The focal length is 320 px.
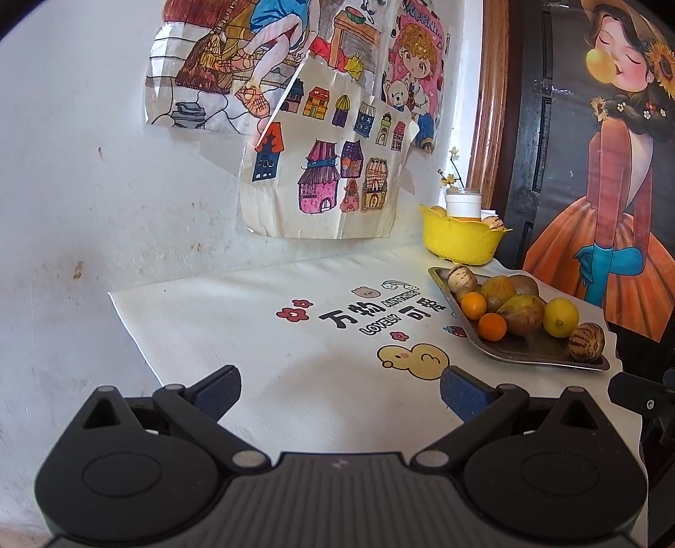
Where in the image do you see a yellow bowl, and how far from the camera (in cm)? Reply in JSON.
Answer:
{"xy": [462, 238], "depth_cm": 59.6}

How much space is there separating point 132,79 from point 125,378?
34.0 centimetres

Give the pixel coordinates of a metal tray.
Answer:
(527,350)

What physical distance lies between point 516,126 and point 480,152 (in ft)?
0.902

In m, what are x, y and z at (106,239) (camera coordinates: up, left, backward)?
(0.056, 0.241, -0.254)

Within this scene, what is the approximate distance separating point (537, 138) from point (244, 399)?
3.380ft

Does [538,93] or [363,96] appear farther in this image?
[538,93]

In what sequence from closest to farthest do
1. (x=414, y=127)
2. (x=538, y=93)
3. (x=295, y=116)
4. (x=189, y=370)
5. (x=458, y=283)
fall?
(x=189, y=370) < (x=295, y=116) < (x=458, y=283) < (x=414, y=127) < (x=538, y=93)

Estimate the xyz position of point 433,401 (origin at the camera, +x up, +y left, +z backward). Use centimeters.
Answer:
(-7.9, -6.8, -21.2)

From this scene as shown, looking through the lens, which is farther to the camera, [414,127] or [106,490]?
[414,127]

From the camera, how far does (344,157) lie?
0.461m

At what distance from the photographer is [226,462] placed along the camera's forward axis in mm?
57

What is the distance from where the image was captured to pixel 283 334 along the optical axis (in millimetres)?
271

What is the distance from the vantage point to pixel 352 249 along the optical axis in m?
0.565

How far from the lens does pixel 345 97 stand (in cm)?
41.2

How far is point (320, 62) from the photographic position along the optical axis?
36.2 cm

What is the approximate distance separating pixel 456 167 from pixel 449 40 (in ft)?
1.186

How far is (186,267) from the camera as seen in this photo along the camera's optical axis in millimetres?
341

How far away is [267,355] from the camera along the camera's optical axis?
9.26 inches
